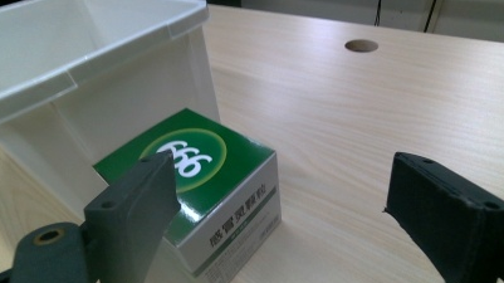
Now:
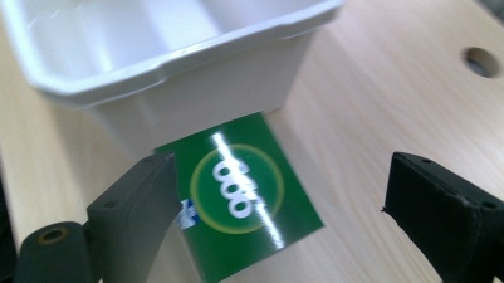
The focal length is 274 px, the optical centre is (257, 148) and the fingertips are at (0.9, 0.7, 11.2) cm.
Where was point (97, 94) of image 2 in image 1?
[13, 104]
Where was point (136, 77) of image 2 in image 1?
[50, 80]
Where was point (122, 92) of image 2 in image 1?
[39, 99]
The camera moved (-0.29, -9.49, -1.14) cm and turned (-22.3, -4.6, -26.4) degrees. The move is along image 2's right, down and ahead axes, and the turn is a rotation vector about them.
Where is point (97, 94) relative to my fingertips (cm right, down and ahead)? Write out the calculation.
Same point in image 1: (13, 104)
Lens distortion: small
With the camera's turn undone = (13, 104) rotated by (22.3, 4.6, 26.4) degrees = (75, -135)
Shift in y = -135 − 94 = -229 px
Pixels from centre = -135 − 148 = -283 px
Depth = (focal length × move down − pixels from centre × move ahead) ÷ shift = (274 × (-9.49) − (-283) × (-1.14)) ÷ (-229) = (-2600.26 − 322.62) ÷ (-229) = -2922.88 ÷ (-229) = 12.8 cm
Right of the camera = (x − centre x) × depth ÷ focal length = (97 − 257) × 12.8 ÷ 274 = -7.5 cm
Down from the camera = (y − centre y) × depth ÷ focal length = (94 − 148) × 12.8 ÷ 274 = -2.5 cm
From the fingertips = (right, down, depth) − fingertips = (-7.5, -2.5, 12.8) − (0.9, 0.7, 11.2) = (-8.4, -3.2, 1.6) cm
Between the fingers? no
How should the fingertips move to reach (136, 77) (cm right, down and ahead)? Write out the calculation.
Same point in image 1: (50, 80)
Lens distortion: small
With the camera's turn undone = (50, 80) rotated by (22.3, 4.6, 26.4) degrees = (120, -150)
Shift in y = -150 − 77 = -227 px
Pixels from centre = -150 − 148 = -298 px
Depth = (focal length × move down − pixels from centre × move ahead) ÷ shift = (274 × (-9.49) − (-298) × (-1.14)) ÷ (-227) = (-2600.26 − 339.72) ÷ (-227) = -2939.98 ÷ (-227) = 13.0 cm
Right of the camera = (x − centre x) × depth ÷ focal length = (136 − 257) × 13.0 ÷ 274 = -5.7 cm
Down from the camera = (y − centre y) × depth ÷ focal length = (77 − 148) × 13.0 ÷ 274 = -3.4 cm
From the fingertips = (right, down, depth) − fingertips = (-5.7, -3.4, 13.0) − (0.9, 0.7, 11.2) = (-6.6, -4.1, 1.8) cm
Between the fingers? no
